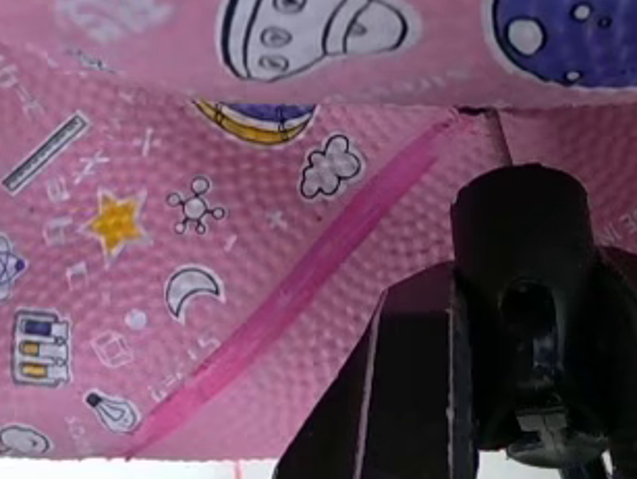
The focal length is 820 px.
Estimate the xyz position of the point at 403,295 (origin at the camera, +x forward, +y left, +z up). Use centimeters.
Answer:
(8.7, -0.9, -0.6)

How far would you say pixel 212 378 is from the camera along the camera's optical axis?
124 millimetres

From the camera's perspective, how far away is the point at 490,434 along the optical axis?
8.6 centimetres

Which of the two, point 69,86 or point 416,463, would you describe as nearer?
point 416,463

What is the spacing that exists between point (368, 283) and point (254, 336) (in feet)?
0.061

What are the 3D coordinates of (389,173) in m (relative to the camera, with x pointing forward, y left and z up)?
(0.115, -0.010, 0.010)

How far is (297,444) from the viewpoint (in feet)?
0.228

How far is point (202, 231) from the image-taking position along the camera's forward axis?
0.389 ft

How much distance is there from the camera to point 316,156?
4.61 inches

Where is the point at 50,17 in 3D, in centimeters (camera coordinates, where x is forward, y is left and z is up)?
(7.2, 2.2, 1.9)

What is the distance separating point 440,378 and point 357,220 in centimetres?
4.9

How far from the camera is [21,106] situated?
11.7cm

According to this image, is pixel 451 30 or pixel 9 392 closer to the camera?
pixel 451 30

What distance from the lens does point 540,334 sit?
8.4 centimetres

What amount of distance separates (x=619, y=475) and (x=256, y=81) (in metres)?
0.052

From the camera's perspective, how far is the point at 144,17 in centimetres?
6.7

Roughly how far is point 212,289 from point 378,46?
0.062 meters

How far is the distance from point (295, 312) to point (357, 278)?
0.011 metres

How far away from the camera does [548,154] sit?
0.358 feet

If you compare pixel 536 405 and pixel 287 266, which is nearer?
pixel 536 405
